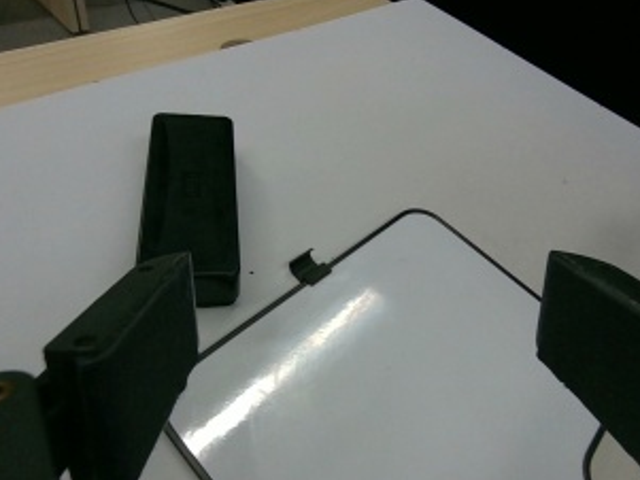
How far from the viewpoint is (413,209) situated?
30.7 centimetres

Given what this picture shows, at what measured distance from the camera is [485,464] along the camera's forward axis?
210mm

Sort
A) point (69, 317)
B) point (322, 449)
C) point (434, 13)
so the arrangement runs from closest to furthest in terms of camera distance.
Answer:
1. point (322, 449)
2. point (69, 317)
3. point (434, 13)

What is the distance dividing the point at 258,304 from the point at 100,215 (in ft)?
0.349

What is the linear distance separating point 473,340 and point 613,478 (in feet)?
0.300

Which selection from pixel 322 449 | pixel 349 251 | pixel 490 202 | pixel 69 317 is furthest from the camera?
pixel 490 202

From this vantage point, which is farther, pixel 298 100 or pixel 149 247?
pixel 298 100

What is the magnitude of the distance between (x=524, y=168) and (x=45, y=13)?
4.632 feet

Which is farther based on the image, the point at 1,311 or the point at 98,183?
the point at 98,183

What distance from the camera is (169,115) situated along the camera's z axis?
0.953 feet

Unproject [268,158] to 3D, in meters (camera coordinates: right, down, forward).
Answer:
(-0.035, -0.057, 0.324)

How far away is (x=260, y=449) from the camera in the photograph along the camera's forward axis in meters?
0.199

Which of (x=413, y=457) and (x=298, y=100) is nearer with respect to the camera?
(x=413, y=457)

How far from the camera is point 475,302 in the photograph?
0.883 ft

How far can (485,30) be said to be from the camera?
0.578 m

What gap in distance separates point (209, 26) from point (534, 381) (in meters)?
0.419

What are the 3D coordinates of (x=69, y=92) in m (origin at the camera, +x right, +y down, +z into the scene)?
(-0.177, -0.104, 0.329)

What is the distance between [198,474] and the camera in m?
0.190

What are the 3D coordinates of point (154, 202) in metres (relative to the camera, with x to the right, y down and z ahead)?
(-0.087, -0.019, 0.244)

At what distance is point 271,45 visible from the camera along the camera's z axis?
1.381 feet

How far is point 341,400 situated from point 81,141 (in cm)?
23.1

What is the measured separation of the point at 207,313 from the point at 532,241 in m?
0.225

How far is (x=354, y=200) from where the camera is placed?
0.312 meters
